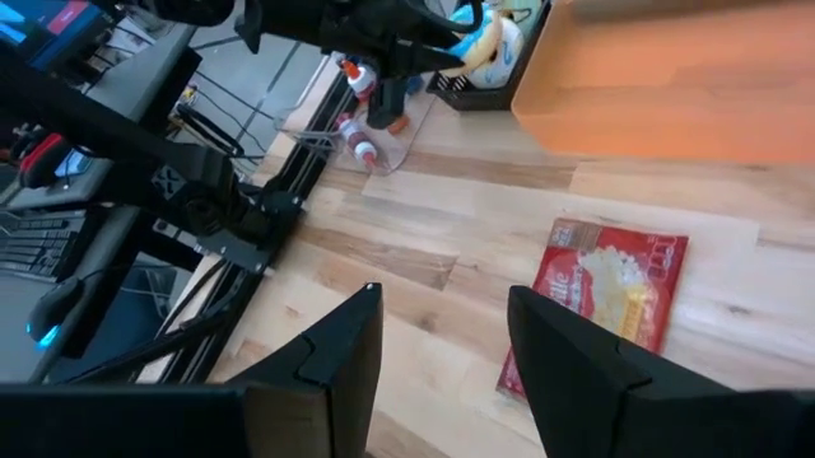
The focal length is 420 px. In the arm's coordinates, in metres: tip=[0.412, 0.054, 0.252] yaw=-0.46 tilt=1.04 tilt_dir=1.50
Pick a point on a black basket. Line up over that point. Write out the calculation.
Black basket: at (467, 99)
Going straight down, the gripper lands at: (623, 421)
Gap right in the image ≈ -0.075 m
Gap up in the image ≈ 0.350 m
Image right, in the arm's axes = (cos(yaw), sin(yaw)) = (cos(-0.46), sin(-0.46)) = (0.896, -0.444)
Image up, in the arm's axes = (-sin(yaw), cos(yaw)) = (0.444, 0.896)
Move = gap right × image right + gap up × image up = -0.075 × (0.896, -0.444) + 0.350 × (0.444, 0.896) = (0.088, 0.347) m
Target = tip + move = (0.412, 0.054) + (0.088, 0.347) = (0.500, 0.401) m
Length of the move = √(0.088² + 0.347²) = 0.358 m
Lined up before moving (within 0.02 m)? 0.358 ≥ 0.02, so no
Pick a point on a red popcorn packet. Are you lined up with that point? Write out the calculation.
Red popcorn packet: at (609, 266)
Going straight down, the gripper lands at: (623, 421)
Gap right in the image ≈ 0.021 m (measured parallel to the ground, though from here the point appears left of the landing spot)
Gap up in the image ≈ 0.112 m
Image right, in the arm's axes = (cos(yaw), sin(yaw)) = (cos(-0.46), sin(-0.46)) = (0.896, -0.444)
Image up, in the arm's axes = (-sin(yaw), cos(yaw)) = (0.444, 0.896)
Move = gap right × image right + gap up × image up = 0.021 × (0.896, -0.444) + 0.112 × (0.444, 0.896) = (0.069, 0.091) m
Target = tip + move = (0.412, 0.054) + (0.069, 0.091) = (0.481, 0.145) m
Length of the move = √(0.069² + 0.091²) = 0.114 m
Lined up (within 0.02 m)? 0.114 ≥ 0.02, so no
